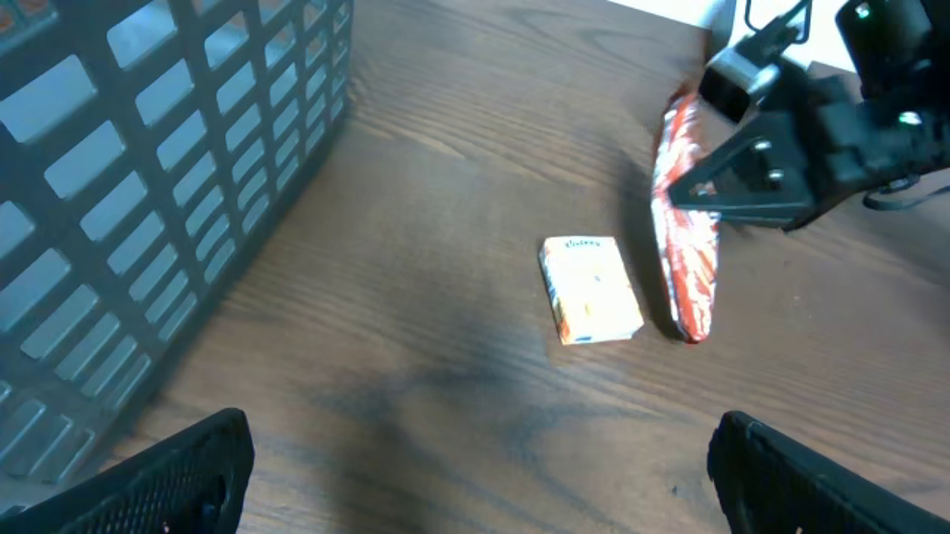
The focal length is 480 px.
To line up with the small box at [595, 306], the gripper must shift right.
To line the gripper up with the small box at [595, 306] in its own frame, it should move 8 cm right and 9 cm down.
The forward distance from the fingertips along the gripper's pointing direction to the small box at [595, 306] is 20 cm.
